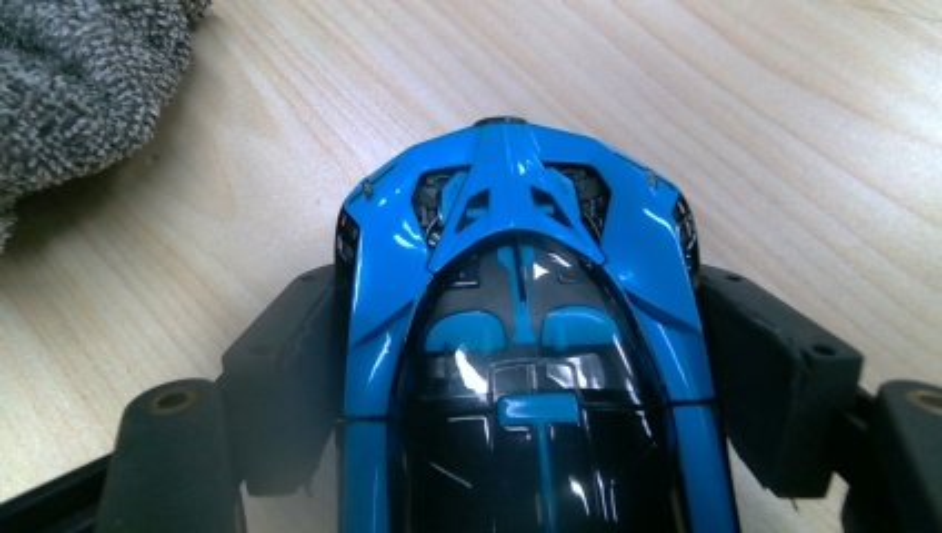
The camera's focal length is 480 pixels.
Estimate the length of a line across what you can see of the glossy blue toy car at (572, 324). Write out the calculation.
True span: about 5.3 cm
Edges: (350, 327), (699, 323)
Span in pixels = sqrt((699 - 350)^2 + (327 - 323)^2) = 349 px
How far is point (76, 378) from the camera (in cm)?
10.4
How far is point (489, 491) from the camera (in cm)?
6.2
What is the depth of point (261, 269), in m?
0.111
